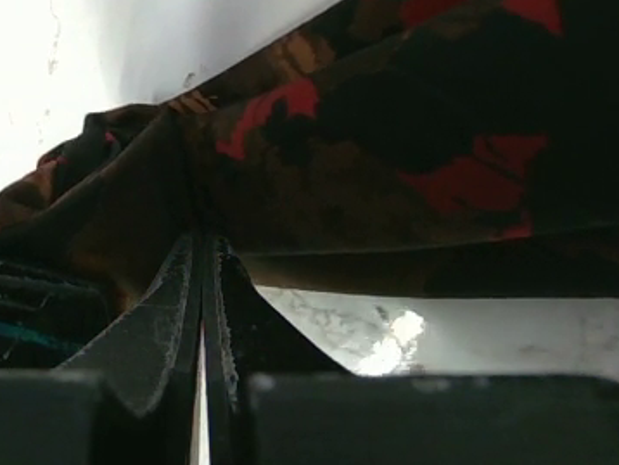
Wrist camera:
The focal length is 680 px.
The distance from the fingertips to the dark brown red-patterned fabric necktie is 86 millimetres.
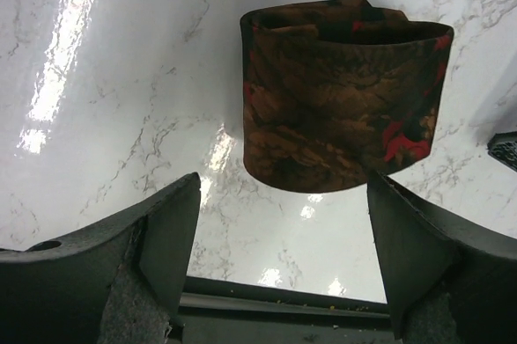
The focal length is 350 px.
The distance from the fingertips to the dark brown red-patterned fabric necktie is 51 millimetres.
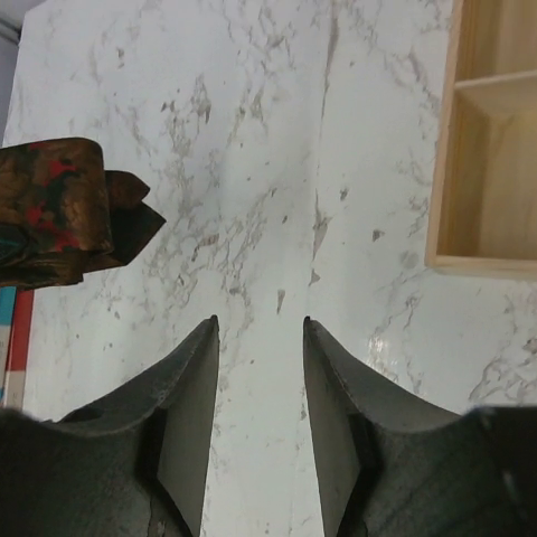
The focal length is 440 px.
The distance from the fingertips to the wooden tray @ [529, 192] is 224 millimetres.
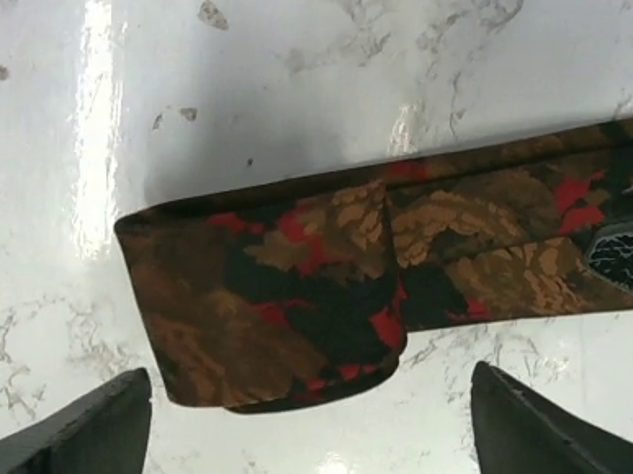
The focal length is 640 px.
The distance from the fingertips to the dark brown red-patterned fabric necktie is 60 millimetres.
